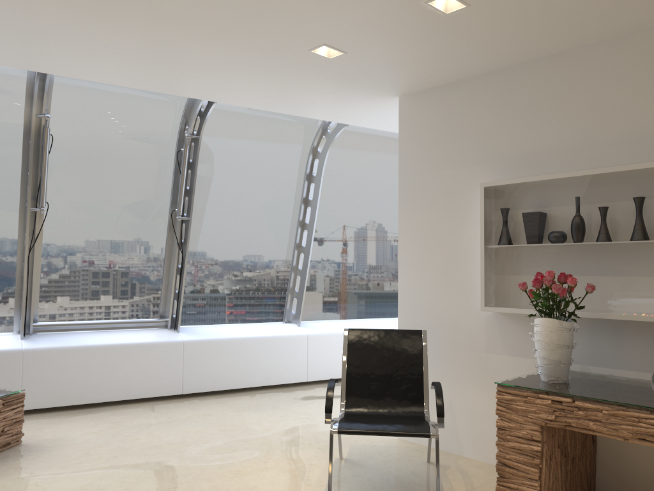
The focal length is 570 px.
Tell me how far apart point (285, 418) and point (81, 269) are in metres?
2.66

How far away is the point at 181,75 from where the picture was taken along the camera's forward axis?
4.42m

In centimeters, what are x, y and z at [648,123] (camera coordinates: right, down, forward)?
(197, -75, 346)

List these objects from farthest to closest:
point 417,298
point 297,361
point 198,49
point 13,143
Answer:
1. point 297,361
2. point 13,143
3. point 417,298
4. point 198,49

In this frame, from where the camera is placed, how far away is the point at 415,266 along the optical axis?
185 inches

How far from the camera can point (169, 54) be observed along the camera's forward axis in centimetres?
398

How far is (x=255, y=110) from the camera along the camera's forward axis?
620 centimetres

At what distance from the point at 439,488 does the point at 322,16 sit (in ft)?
9.44

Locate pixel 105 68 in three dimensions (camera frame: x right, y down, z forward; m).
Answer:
(-1.67, -1.34, 4.27)

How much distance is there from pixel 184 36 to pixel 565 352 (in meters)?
3.05

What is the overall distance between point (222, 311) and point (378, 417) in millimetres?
3429

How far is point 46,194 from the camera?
5358mm

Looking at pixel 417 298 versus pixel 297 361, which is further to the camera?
pixel 297 361

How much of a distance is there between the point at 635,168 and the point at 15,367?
17.7ft

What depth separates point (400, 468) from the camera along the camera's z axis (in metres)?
4.00

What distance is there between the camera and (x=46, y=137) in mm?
5233

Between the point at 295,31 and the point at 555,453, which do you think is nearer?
the point at 555,453

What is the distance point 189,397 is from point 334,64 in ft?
12.9

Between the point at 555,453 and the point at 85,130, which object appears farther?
the point at 85,130

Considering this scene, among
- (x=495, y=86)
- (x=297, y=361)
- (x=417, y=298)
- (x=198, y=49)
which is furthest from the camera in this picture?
(x=297, y=361)

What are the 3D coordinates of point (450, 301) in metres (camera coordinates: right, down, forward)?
(0.97, 0.44, 4.43)

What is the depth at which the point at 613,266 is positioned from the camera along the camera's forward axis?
11.2 feet

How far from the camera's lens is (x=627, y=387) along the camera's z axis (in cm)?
316
